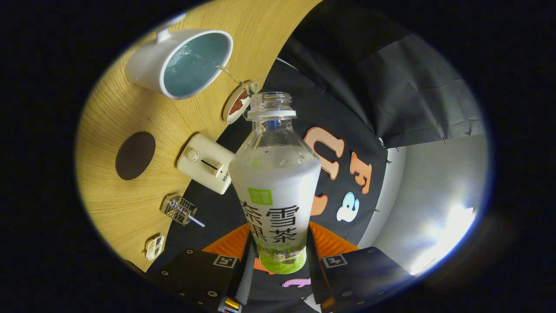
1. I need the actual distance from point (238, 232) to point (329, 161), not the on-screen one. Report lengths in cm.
Around 75.5 cm, point to point.
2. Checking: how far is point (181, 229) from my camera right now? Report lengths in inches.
Roughly 17.2 in.
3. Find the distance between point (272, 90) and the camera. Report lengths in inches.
About 27.6 in.
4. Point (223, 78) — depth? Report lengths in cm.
Around 25.2 cm.
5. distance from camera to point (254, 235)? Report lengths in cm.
The camera is 10.1 cm from point (254, 235).
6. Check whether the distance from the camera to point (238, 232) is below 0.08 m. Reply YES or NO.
NO
